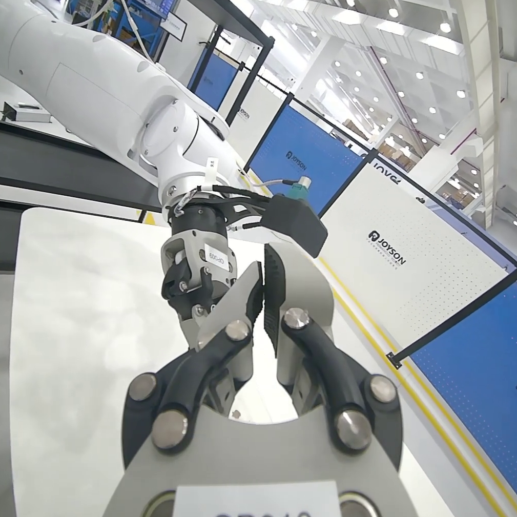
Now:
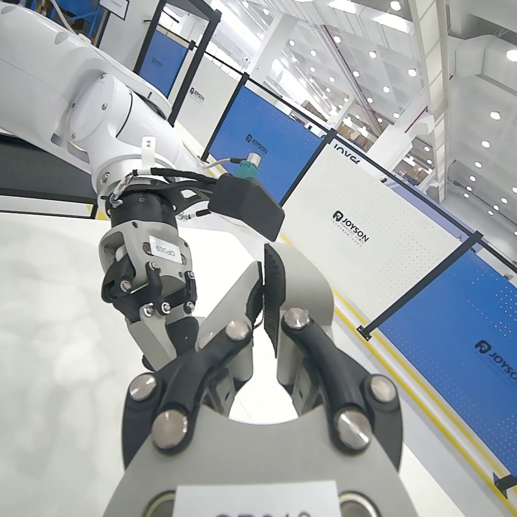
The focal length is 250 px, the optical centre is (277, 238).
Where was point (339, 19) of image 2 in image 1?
[386, 41]
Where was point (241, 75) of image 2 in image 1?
[286, 95]
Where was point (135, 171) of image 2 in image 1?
[199, 187]
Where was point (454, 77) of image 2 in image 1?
[505, 99]
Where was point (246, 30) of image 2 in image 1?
[293, 51]
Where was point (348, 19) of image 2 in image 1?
[395, 41]
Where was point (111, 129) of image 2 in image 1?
[180, 149]
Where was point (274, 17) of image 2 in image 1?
[321, 39]
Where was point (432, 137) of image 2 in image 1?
[480, 160]
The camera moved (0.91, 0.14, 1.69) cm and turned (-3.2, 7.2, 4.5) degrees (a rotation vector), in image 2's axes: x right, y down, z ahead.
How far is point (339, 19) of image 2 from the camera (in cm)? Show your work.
Match in image 1: (386, 41)
Lens distortion: too large to triangulate
Depth by eye ≈ 400.4 cm
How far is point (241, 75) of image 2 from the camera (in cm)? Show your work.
Match in image 1: (286, 95)
Lens distortion: small
Without the rotation = (286, 95) rotated by (3.2, -7.2, -4.5) degrees = (242, 76)
Disparity in x = 242 - 241 = 1 px, too small to triangulate
Depth by eye ≈ 182.6 cm
